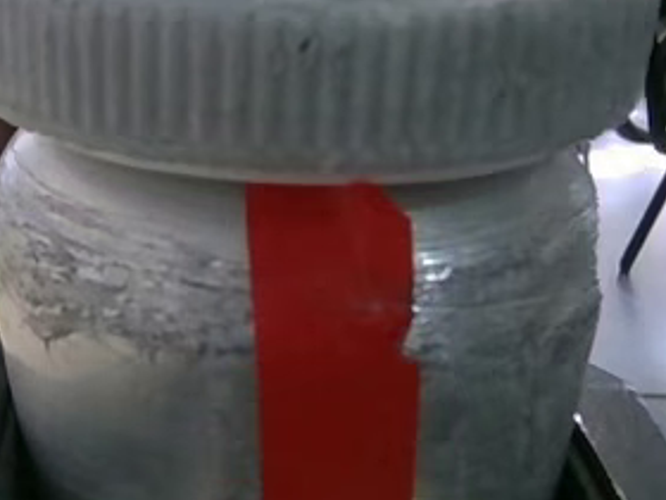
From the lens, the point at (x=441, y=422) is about 6.2 cm away.
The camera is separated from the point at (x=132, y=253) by 5.9 cm.
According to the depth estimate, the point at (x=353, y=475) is 6.2 cm from the camera.
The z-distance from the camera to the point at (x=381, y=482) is 6.2 cm.
